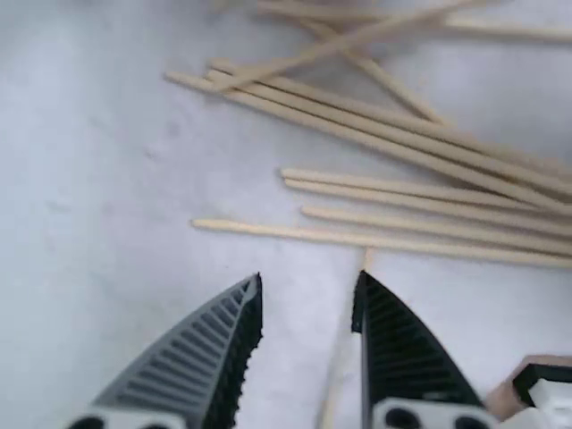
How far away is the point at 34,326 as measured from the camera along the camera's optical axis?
0.24m

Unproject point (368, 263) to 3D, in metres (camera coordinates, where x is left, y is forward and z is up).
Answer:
(-0.039, 0.194, -0.024)

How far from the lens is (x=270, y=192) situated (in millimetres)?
195

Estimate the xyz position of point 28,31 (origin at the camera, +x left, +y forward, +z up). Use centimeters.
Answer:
(13.1, 20.3, 9.2)

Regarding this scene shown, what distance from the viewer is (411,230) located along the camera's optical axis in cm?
18.6

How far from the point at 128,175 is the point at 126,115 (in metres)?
0.03

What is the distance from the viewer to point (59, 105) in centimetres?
20.8

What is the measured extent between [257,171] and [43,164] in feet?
0.39

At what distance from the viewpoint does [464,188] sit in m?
0.18

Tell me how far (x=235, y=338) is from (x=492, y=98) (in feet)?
0.47

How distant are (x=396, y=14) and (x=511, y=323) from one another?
148mm

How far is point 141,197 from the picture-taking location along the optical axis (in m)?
0.21

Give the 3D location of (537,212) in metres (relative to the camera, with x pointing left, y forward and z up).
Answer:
(-0.108, 0.174, 0.001)

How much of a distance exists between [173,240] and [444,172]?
0.447 ft

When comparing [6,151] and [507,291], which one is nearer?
[507,291]

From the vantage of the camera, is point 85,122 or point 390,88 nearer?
point 390,88

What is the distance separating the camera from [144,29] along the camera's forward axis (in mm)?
191

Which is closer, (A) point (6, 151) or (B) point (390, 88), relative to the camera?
(B) point (390, 88)

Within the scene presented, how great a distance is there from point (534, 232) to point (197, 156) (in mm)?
158

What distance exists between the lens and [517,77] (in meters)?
0.17

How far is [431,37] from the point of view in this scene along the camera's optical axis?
0.17 meters
